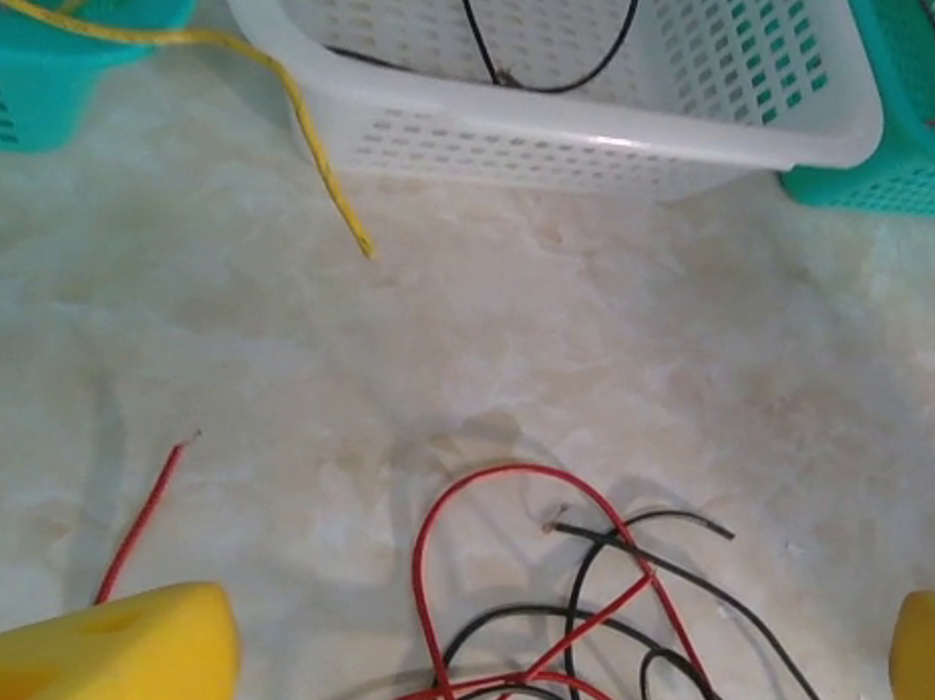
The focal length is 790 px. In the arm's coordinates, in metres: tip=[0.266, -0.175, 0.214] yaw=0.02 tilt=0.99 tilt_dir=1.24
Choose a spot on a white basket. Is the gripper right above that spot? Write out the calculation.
White basket: at (738, 77)
Where the gripper would land: (273, 685)
Offset right in the image ~ 0.168 m
Offset up in the image ~ 0.277 m
Image right, in the arm's axes = (cos(yaw), sin(yaw)) = (cos(0.02), sin(0.02)) = (1.000, 0.020)
Image up, in the arm's axes = (-sin(yaw), cos(yaw)) = (-0.020, 1.000)
Move = offset right * image right + offset up * image up = 0.168 * (1.000, 0.020) + 0.277 * (-0.020, 1.000) = (0.162, 0.280) m
New position = tip + move = (0.266, -0.175) + (0.162, 0.280) = (0.428, 0.105) m
Distance to move = sqrt(0.162**2 + 0.280**2) = 0.323 m
Lined up (within 0.02 m)? 0.323 >= 0.02, so no
